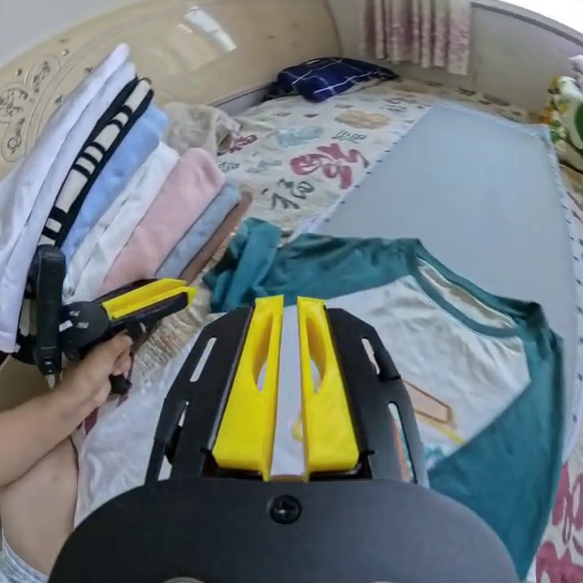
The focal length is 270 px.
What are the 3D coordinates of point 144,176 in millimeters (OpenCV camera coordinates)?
(-233, -186, 363)

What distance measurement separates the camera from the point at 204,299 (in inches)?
17.32

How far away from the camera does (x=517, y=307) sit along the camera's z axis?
30.9 centimetres

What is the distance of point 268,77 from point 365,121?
73.7 centimetres

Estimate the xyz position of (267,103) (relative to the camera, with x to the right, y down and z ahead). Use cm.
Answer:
(-10.5, -85.1, 103.6)

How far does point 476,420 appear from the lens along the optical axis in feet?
0.795

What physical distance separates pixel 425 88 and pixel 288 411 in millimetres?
1618

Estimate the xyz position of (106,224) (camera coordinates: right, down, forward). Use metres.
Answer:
(-0.264, -0.099, 0.321)

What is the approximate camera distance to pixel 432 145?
62.9 centimetres

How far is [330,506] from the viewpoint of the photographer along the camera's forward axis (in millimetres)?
42

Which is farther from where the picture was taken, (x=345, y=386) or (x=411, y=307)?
(x=411, y=307)

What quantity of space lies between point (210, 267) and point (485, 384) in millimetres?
482

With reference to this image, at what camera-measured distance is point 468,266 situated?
1.236ft

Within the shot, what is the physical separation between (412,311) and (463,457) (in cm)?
19.5

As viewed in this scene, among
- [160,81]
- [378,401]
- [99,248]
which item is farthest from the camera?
[160,81]

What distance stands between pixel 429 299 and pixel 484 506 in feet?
0.893

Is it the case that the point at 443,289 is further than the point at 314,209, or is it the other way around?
the point at 314,209

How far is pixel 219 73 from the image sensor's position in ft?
3.166

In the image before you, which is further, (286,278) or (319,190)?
(319,190)

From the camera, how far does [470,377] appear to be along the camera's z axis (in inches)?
10.71

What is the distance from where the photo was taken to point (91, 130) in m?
0.219

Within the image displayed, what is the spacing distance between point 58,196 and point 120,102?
0.140 metres

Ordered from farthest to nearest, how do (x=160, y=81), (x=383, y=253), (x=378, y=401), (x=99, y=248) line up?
(x=160, y=81) > (x=383, y=253) > (x=99, y=248) > (x=378, y=401)
